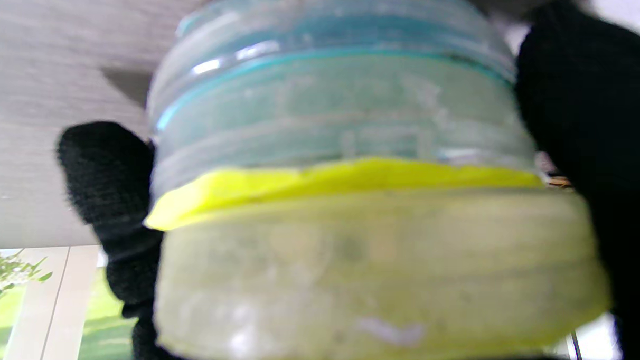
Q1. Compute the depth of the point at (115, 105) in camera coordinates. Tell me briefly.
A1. Looking through the camera, the point at (115, 105) is about 0.077 meters away.

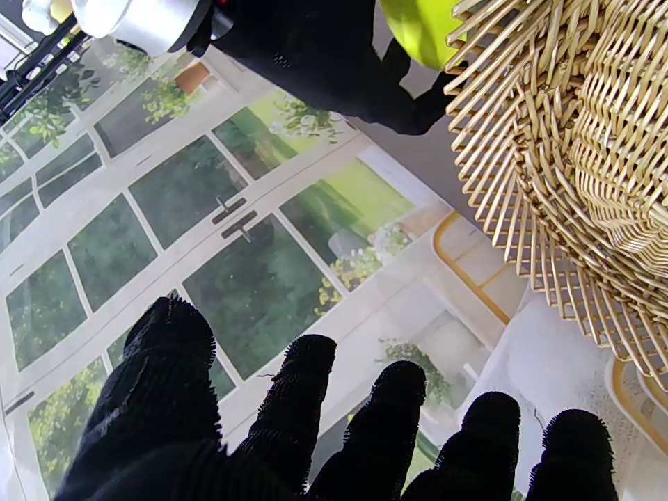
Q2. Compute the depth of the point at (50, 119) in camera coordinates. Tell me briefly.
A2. Looking through the camera, the point at (50, 119) is about 1.036 meters away.

